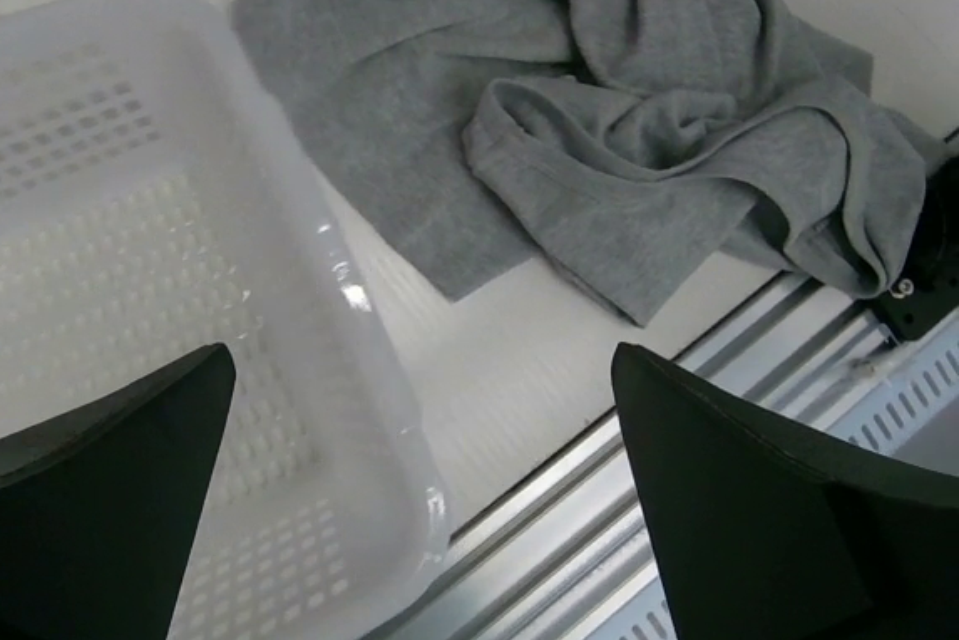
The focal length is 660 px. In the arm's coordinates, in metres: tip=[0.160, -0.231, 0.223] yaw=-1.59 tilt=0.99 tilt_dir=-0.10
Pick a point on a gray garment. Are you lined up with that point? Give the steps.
Gray garment: at (554, 74)
Going straight down, the gripper lands at: (390, 352)
Offset right in the image ≈ 0.098 m
Offset up in the image ≈ 0.155 m
Image right, in the arm's axes = (cos(yaw), sin(yaw)) = (cos(-1.59), sin(-1.59)) = (-0.019, -1.000)
Image up, in the arm's axes = (-sin(yaw), cos(yaw)) = (1.000, -0.019)
Move = offset right × image right + offset up × image up = 0.098 × (-0.019, -1.000) + 0.155 × (1.000, -0.019) = (0.153, -0.101) m
Target = tip + move = (0.160, -0.231) + (0.153, -0.101) = (0.313, -0.332) m
Distance to move = √(0.153² + (-0.101)²) = 0.183 m
Lined up (within 0.02 m)? 0.183 ≥ 0.02, so no
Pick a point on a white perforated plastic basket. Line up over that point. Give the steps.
White perforated plastic basket: at (106, 203)
Going straight down, the gripper lands at: (390, 352)
Offset right in the image ≈ -0.141 m
Offset up in the image ≈ 0.076 m
Image right, in the arm's axes = (cos(yaw), sin(yaw)) = (cos(-1.59), sin(-1.59)) = (-0.019, -1.000)
Image up, in the arm's axes = (-sin(yaw), cos(yaw)) = (1.000, -0.019)
Move = offset right × image right + offset up × image up = -0.141 × (-0.019, -1.000) + 0.076 × (1.000, -0.019) = (0.079, 0.140) m
Target = tip + move = (0.160, -0.231) + (0.079, 0.140) = (0.239, -0.091) m
Distance to move = √(0.079² + 0.140²) = 0.161 m
Lined up before the move (within 0.02 m)? 0.161 ≥ 0.02, so no
